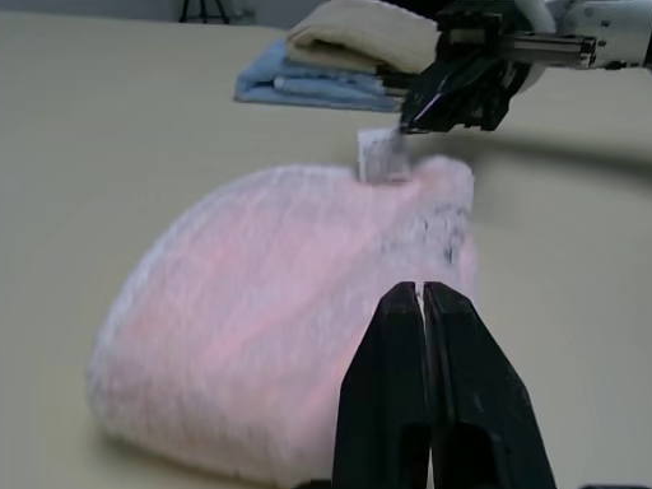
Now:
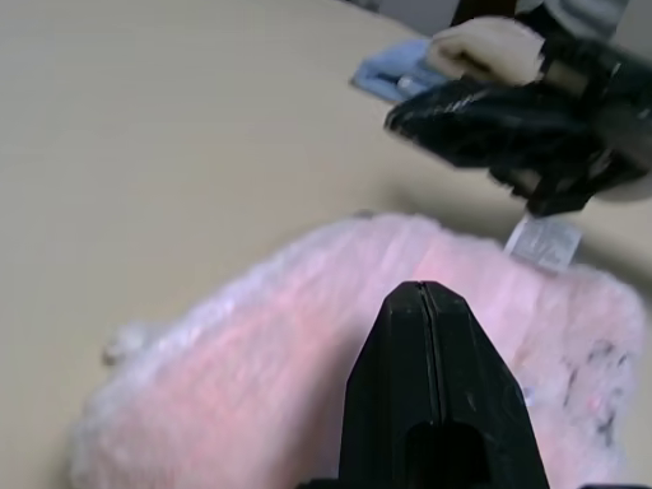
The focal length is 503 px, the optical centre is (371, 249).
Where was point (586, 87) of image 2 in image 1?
moved
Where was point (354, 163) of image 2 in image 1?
[254, 165]
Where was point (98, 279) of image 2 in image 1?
[77, 319]
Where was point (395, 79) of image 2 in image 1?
[270, 82]
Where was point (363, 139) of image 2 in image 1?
[257, 142]
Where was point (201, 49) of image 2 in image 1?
[95, 117]
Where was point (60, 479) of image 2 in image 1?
[99, 442]
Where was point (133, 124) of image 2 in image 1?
[59, 200]
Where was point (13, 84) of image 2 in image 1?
out of view
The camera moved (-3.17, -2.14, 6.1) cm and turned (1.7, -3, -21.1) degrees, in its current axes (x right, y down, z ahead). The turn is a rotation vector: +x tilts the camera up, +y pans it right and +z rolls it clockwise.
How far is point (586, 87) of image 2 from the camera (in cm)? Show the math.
Same point in image 1: it moved, so can't triangulate
Estimated depth ~ 18.3 cm
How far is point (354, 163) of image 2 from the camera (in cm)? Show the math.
Same point in image 1: (254, 165)
Lens distortion: small
Corrected for the turn = (254, 165) rotated by (-1.7, 3, 21.1) degrees = (316, 149)
Parallax in x = 316 - 354 = -38 px
Pixels from centre = 316 - 371 = -55 px
Depth = (focal length * move right - pixels from centre * move ahead) / parallax = (503 * (-3.17) - (-55) * 6.1) / (-38) = (-1594.51 - (-335.5)) / (-38) = -1259.01 / (-38) = 33.1 cm
